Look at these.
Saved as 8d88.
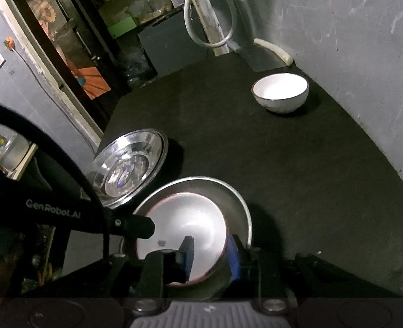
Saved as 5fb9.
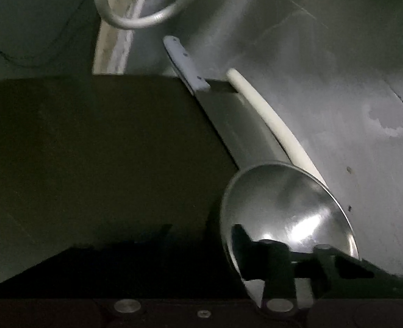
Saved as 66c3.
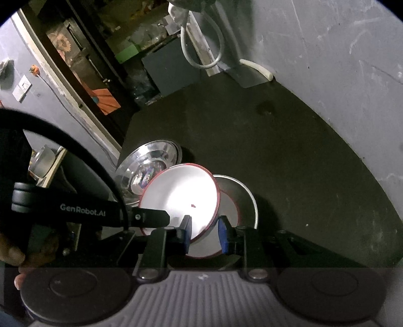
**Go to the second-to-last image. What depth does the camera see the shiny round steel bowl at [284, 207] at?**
Depth: 20.0 centimetres.

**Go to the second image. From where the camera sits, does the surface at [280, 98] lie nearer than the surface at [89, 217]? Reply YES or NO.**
NO

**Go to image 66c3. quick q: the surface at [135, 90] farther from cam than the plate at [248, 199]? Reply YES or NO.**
YES

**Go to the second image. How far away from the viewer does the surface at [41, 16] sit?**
It's about 60.5 centimetres away.

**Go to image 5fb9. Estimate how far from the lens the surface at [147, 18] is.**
That's 37.4 centimetres.

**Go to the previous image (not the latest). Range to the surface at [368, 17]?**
Estimated at 19.2 centimetres.

